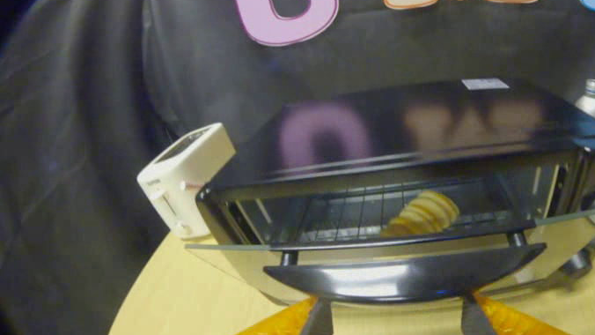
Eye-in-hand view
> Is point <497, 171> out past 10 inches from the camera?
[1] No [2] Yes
1
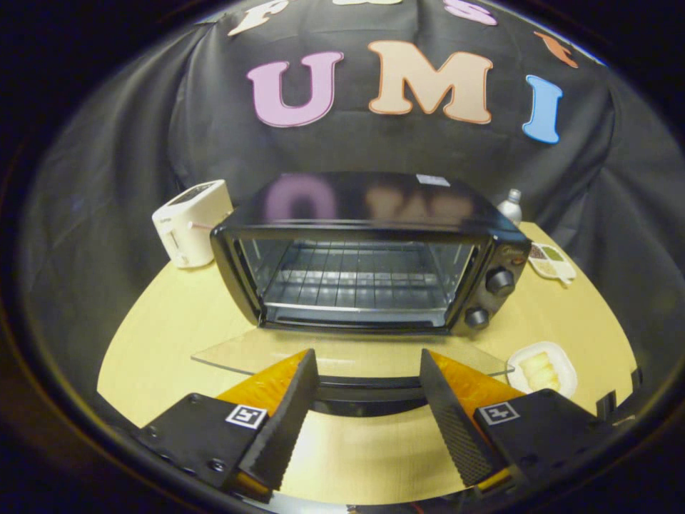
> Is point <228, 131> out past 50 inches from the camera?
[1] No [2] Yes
1
